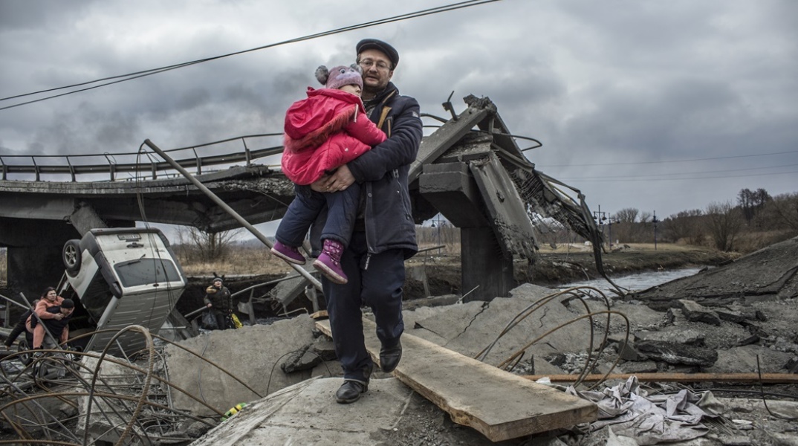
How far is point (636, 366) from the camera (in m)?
4.488
